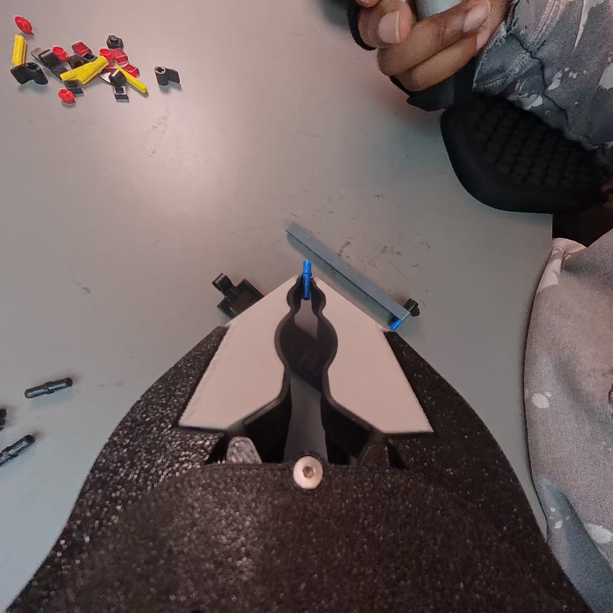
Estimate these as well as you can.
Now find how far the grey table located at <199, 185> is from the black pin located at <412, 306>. Approximately 0.166 metres
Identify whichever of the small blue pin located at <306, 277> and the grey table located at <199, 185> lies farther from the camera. The grey table
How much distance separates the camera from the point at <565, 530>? Approximately 0.164 metres
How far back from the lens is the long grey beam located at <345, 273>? Approximately 0.178 metres
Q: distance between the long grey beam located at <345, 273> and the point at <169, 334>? Approximately 0.116 metres
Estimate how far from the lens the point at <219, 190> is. Approximately 0.176 metres
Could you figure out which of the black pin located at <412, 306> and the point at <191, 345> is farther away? The black pin located at <412, 306>
